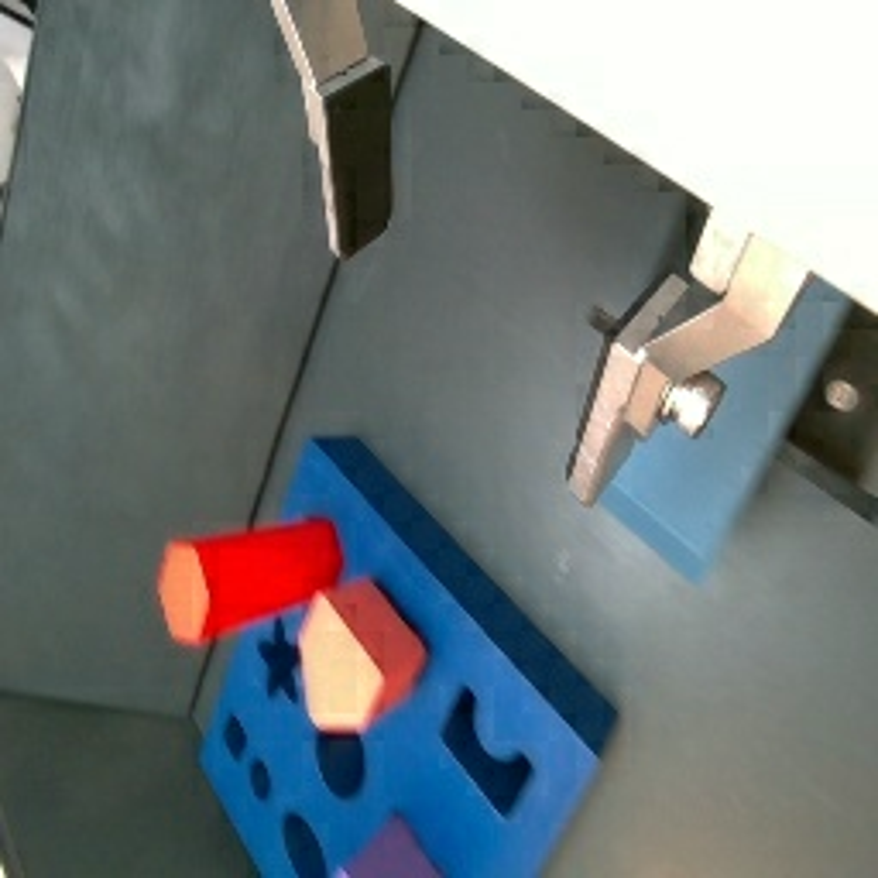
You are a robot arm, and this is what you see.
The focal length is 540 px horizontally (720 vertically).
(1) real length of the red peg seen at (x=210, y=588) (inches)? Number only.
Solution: 4.2
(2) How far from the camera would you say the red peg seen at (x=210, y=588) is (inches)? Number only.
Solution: 10.6
